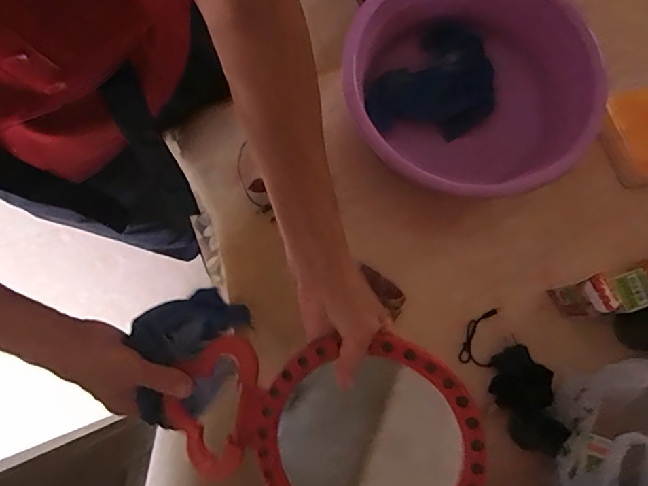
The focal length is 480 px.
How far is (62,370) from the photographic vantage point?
0.406 m

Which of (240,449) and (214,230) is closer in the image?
(240,449)

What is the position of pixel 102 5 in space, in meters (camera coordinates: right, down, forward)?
(-0.129, -0.139, 0.276)

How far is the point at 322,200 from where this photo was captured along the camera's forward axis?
375mm

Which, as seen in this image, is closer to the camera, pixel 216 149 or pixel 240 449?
pixel 240 449

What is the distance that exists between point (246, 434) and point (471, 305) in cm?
38.1

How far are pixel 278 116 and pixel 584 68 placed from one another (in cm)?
47.2

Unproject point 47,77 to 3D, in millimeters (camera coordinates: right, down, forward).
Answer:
(-166, -100, 288)

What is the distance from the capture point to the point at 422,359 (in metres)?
0.400

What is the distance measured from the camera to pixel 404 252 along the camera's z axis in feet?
2.355

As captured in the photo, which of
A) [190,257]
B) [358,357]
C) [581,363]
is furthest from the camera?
[190,257]

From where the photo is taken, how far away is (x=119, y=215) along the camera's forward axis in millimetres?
551

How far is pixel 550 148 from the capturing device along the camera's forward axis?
27.08 inches

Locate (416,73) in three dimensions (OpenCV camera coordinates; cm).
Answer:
(14.3, -26.3, 72.8)

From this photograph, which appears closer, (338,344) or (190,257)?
(338,344)

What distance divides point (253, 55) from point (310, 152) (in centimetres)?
8.1

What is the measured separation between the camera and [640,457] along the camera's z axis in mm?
508

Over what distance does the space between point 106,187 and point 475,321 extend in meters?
0.503

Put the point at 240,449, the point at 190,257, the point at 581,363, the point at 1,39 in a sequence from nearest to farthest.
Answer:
the point at 1,39
the point at 240,449
the point at 581,363
the point at 190,257

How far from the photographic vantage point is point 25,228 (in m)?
1.214

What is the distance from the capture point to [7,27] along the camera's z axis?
0.761ft

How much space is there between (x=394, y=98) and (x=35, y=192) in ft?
1.689

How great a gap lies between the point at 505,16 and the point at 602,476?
0.580m
